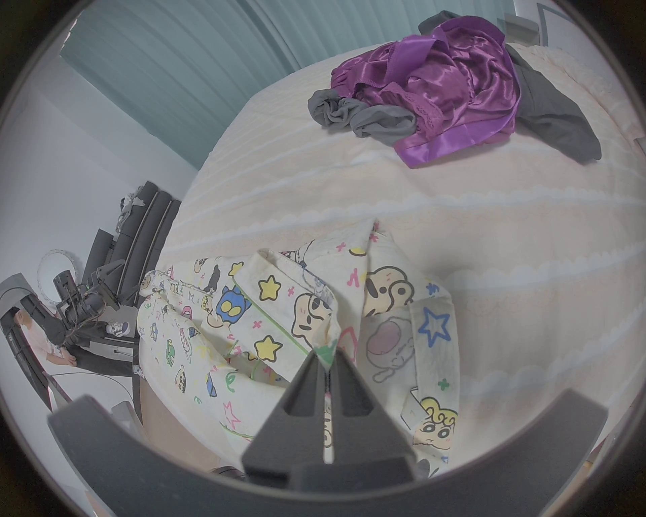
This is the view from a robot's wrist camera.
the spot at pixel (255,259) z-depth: 147 mm
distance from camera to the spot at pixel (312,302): 115 mm
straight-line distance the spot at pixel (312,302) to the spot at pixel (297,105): 511 mm
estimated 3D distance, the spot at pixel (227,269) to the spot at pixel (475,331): 261 mm
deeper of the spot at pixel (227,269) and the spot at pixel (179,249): the spot at pixel (179,249)
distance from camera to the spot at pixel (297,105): 370 mm
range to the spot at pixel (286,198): 224 mm
